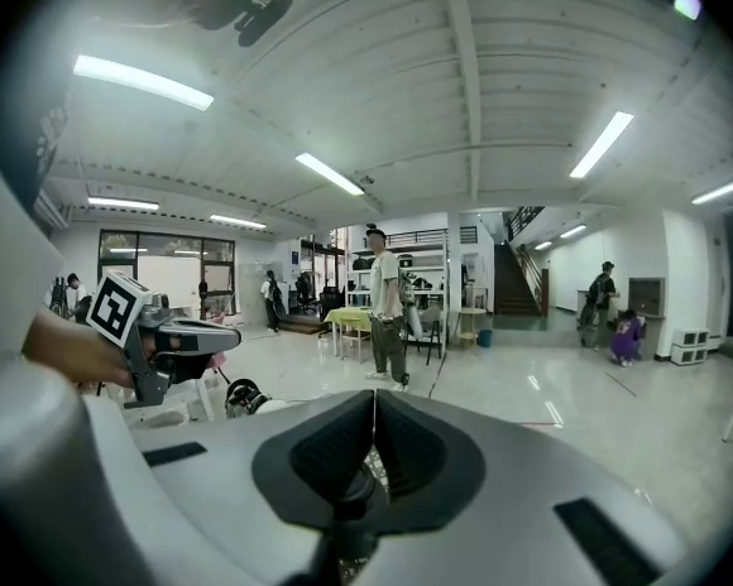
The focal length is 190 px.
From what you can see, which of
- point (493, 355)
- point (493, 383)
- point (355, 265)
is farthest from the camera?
point (355, 265)

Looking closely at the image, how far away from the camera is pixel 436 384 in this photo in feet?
6.395

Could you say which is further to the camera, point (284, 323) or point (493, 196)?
point (284, 323)

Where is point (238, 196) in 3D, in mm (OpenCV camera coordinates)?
(-2408, -1818, 3032)

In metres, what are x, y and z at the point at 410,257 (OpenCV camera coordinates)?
(0.798, -0.666, 3.431)

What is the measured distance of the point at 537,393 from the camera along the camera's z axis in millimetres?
1411

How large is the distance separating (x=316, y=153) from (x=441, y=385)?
3216 mm

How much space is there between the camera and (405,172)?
8.606ft

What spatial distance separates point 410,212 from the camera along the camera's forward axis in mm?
3672

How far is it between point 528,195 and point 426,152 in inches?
83.70

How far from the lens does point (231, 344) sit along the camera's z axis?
0.696 feet

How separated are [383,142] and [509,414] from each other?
10.311ft

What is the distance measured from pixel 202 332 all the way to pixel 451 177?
347.4 cm

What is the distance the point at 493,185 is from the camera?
264.7cm

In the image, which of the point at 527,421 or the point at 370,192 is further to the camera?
the point at 370,192

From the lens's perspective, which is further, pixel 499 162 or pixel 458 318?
pixel 458 318

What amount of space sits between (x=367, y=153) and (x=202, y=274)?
500.2 centimetres

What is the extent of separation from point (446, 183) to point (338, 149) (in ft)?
6.114

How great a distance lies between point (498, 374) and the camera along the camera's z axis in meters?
1.966

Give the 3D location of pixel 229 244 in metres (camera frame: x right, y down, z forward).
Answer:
(-3.952, -1.419, 4.827)

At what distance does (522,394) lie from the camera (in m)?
1.461

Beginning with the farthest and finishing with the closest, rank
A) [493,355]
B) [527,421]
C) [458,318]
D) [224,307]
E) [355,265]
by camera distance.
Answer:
1. [224,307]
2. [355,265]
3. [458,318]
4. [493,355]
5. [527,421]

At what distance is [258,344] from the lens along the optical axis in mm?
3583
